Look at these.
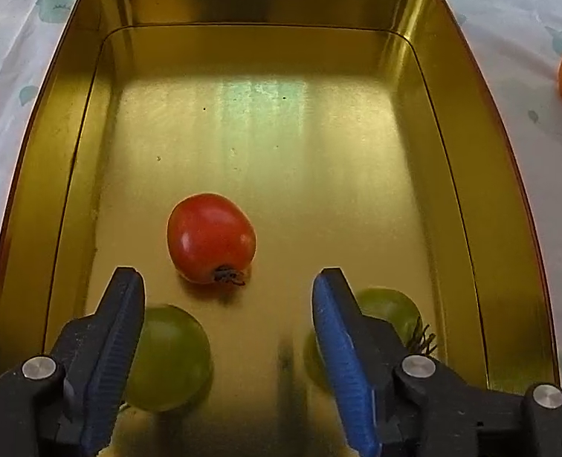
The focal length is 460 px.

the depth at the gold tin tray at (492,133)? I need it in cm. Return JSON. {"value_cm": 16.5}
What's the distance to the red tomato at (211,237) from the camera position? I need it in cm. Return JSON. {"value_cm": 15.7}
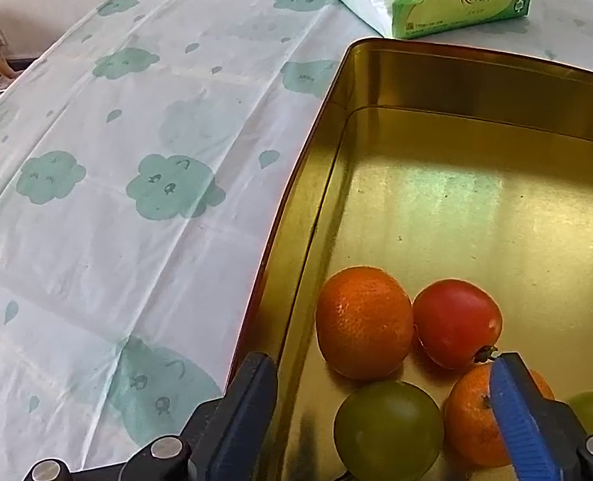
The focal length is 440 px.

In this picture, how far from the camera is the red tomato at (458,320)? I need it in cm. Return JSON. {"value_cm": 14.3}
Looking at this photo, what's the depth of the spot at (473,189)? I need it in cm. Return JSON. {"value_cm": 20.4}
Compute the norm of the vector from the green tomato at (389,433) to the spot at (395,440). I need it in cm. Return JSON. {"value_cm": 0.3}
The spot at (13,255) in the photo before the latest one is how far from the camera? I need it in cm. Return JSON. {"value_cm": 13.0}
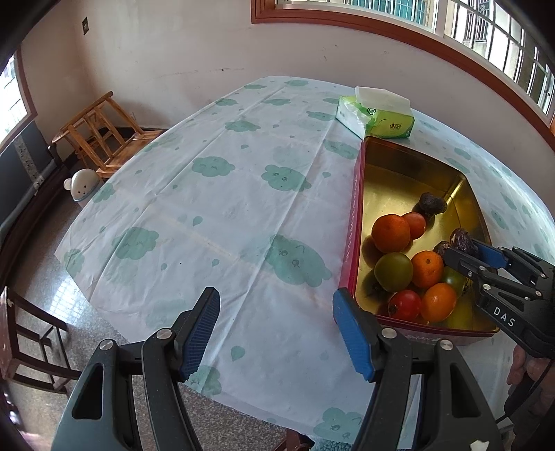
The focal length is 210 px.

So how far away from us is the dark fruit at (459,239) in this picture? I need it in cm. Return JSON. {"value_cm": 14.5}
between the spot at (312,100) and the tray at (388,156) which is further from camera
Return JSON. {"value": "spot at (312,100)"}
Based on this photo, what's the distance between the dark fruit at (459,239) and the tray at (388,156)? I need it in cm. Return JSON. {"value_cm": 16.1}
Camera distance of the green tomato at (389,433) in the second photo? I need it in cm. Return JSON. {"value_cm": 12.2}
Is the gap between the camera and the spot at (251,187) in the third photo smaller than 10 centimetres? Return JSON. {"value": false}
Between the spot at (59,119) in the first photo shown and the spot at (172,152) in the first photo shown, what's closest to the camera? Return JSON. {"value": "spot at (59,119) in the first photo shown"}
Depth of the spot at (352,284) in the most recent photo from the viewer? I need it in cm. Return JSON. {"value_cm": 13.6}
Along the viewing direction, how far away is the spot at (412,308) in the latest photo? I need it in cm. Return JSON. {"value_cm": 14.4}
